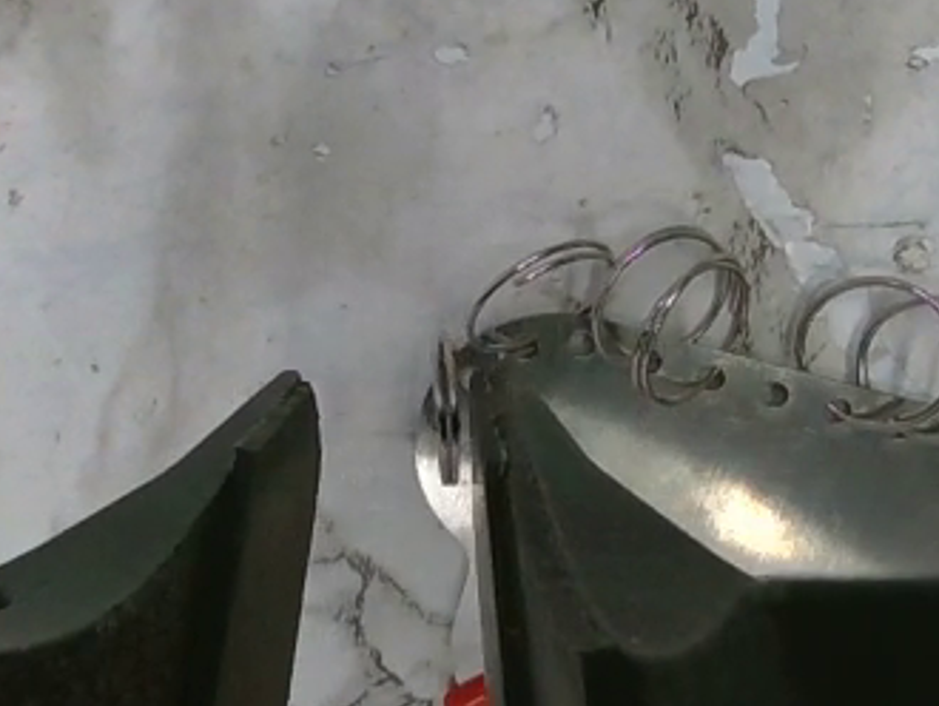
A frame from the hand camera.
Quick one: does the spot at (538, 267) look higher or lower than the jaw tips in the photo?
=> Higher
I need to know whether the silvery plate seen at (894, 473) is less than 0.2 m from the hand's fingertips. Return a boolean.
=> True
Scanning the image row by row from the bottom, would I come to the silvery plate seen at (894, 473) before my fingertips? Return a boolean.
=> True
